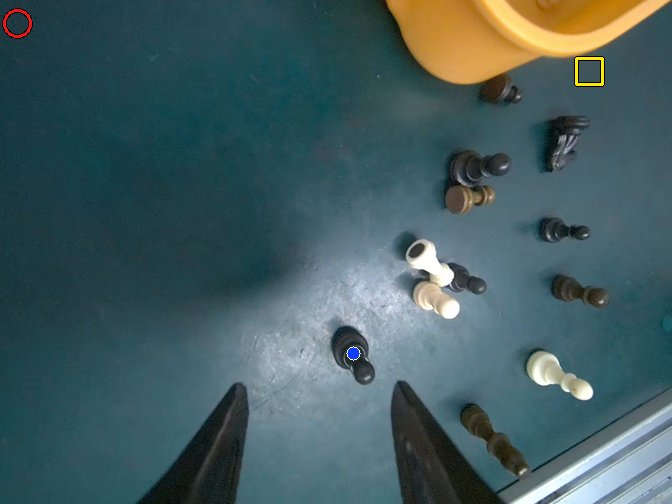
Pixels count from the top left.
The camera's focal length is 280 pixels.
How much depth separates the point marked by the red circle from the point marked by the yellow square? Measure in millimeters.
around 74 mm
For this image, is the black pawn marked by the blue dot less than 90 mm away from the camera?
no
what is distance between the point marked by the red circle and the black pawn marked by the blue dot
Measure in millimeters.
around 216 mm
